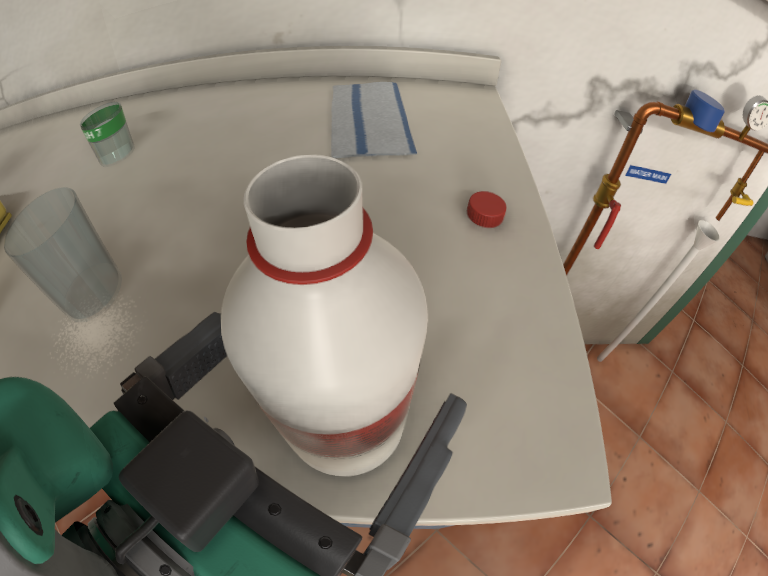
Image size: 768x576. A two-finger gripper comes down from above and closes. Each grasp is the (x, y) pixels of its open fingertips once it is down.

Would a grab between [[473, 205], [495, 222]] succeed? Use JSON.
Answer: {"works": false, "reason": "too_narrow"}

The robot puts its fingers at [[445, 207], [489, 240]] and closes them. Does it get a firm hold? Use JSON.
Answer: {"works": false, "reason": "slips"}

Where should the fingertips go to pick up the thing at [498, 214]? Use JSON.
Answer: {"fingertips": [[456, 204], [513, 221]]}

